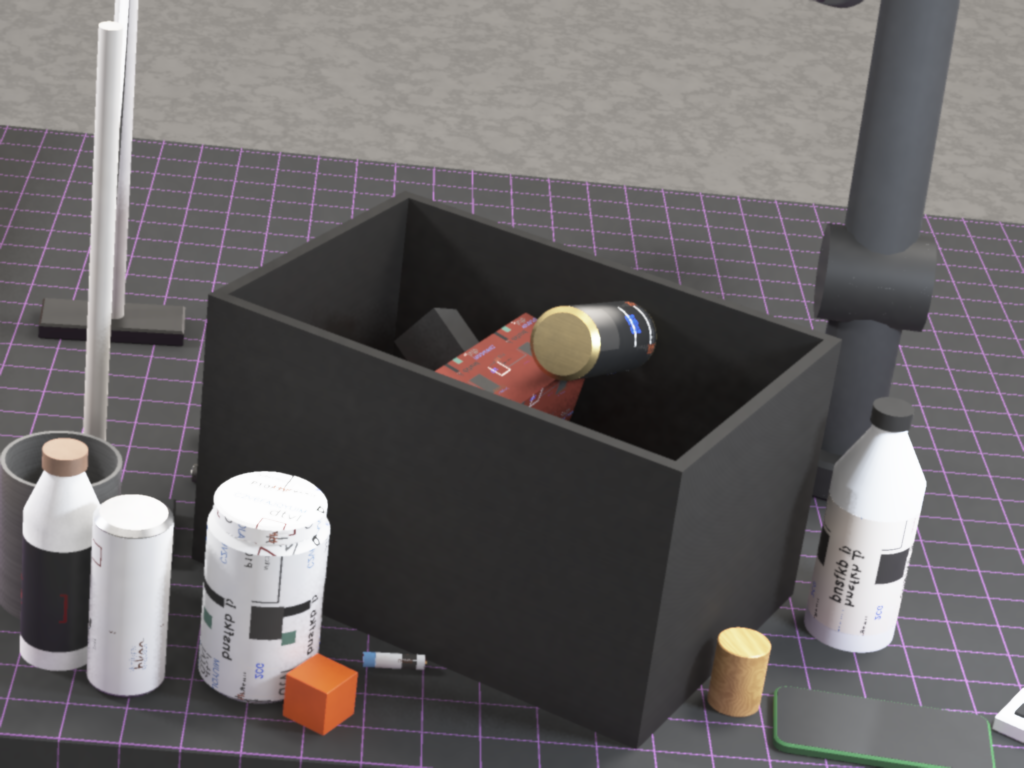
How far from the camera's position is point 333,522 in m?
1.782

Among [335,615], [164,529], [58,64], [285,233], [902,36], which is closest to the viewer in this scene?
[164,529]

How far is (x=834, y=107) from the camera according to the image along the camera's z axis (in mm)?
5176

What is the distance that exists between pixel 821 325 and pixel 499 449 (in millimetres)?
748

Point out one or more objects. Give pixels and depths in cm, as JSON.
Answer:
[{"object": "battery", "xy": [394, 660], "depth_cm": 176.2}, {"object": "bottle", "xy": [58, 560], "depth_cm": 167.8}]

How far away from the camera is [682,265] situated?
244.8 cm

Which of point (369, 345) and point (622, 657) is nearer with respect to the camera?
point (622, 657)

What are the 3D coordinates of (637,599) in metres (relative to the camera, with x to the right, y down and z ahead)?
(0.084, 0.144, 1.668)

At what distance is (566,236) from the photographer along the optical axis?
2.479 m

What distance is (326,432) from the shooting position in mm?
1756

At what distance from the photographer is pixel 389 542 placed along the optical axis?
176.2 centimetres

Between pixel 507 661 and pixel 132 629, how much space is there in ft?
0.865

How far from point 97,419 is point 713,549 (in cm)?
46.3

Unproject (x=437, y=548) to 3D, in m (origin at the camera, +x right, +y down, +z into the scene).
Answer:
(-0.052, 0.115, 1.741)

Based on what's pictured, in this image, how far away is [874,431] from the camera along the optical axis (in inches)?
70.95

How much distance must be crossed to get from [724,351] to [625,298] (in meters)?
0.088

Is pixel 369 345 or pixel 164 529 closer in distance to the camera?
pixel 164 529

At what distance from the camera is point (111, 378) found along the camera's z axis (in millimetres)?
2107
